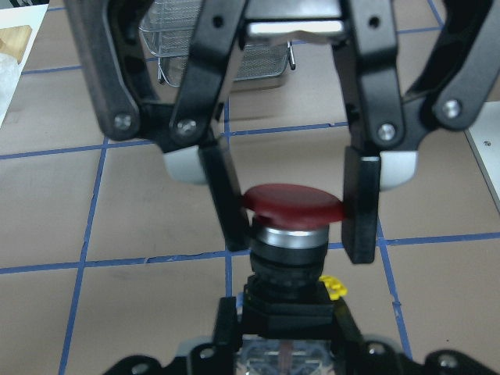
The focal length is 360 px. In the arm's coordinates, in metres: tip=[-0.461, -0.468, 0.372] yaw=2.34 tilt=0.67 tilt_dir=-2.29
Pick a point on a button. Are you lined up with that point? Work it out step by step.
Button: at (293, 205)
Where the gripper would land if lowered straight down: (280, 318)
Offset right in the picture ≈ 0.007 m
Offset up in the picture ≈ 0.028 m
Picture right, in the arm's axes = (cos(yaw), sin(yaw)) = (cos(2.34), sin(2.34)) = (-0.696, 0.718)
Picture up, in the arm's axes = (-sin(yaw), cos(yaw)) = (-0.718, -0.696)
Move = offset right × picture right + offset up × picture up = 0.007 × (-0.696, 0.718) + 0.028 × (-0.718, -0.696) = (-0.025, -0.014) m
Target = tip + move = (-0.461, -0.468) + (-0.025, -0.014) = (-0.486, -0.482) m
Length of the move = √((-0.025)² + (-0.014)²) = 0.029 m
Lined up (within 0.02 m)? 0.029 ≥ 0.02, so no
